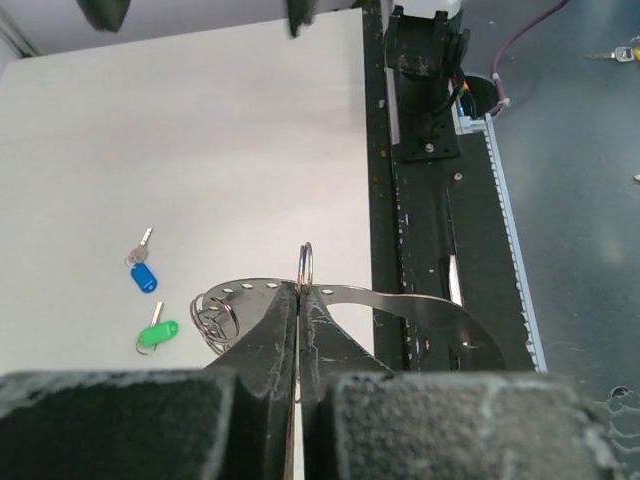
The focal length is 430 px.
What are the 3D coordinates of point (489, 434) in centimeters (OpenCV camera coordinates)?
(1.2, 1.4, 3.2)

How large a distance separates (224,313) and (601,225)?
1.526 ft

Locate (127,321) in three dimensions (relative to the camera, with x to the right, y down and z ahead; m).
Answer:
(-0.235, 0.099, 0.512)

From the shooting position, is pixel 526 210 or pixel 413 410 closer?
pixel 413 410

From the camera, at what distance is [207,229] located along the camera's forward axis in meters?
0.560

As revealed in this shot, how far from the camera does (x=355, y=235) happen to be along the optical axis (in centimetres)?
52.5

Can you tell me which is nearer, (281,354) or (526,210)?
(281,354)

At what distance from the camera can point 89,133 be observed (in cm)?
68.8

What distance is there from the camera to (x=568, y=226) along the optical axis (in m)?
0.484

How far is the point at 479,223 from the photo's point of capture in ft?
1.641

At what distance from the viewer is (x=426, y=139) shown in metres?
0.561

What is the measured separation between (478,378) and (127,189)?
0.658 meters

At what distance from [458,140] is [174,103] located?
0.445m

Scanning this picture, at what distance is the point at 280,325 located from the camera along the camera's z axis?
0.344 ft

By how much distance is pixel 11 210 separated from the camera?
63.2cm

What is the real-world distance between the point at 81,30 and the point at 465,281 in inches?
33.82

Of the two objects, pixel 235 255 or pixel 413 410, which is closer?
pixel 413 410
